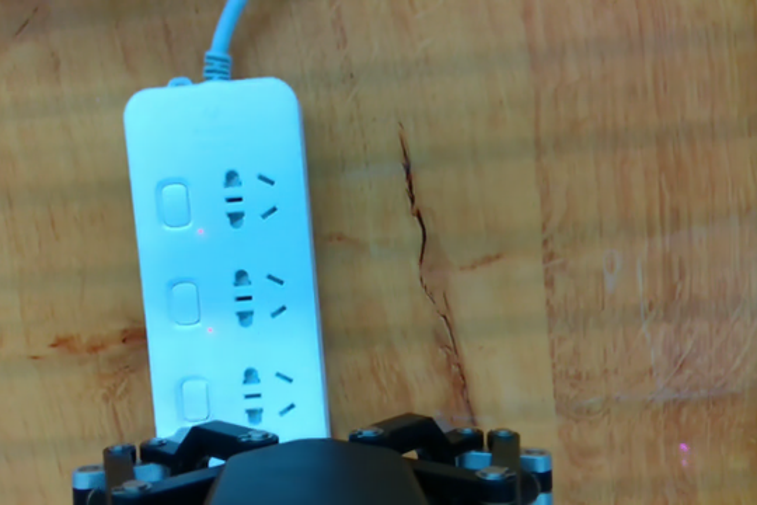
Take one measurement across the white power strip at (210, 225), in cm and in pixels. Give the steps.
True size ~ 7.4 cm
Edges: (136, 233), (309, 215)
Size in pixels = sqrt((309 - 136)**2 + (233 - 215)**2) = 174 px
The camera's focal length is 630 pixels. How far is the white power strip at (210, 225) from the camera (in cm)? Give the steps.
Distance = focal length * true size / size in pixels = 630 * 7.4 / 174 = 26.8 cm
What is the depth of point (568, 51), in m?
0.286
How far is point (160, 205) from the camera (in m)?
0.268
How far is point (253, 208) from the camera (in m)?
0.267
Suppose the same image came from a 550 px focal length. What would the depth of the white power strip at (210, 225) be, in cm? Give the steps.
Distance = focal length * true size / size in pixels = 550 * 7.4 / 174 = 23.4 cm
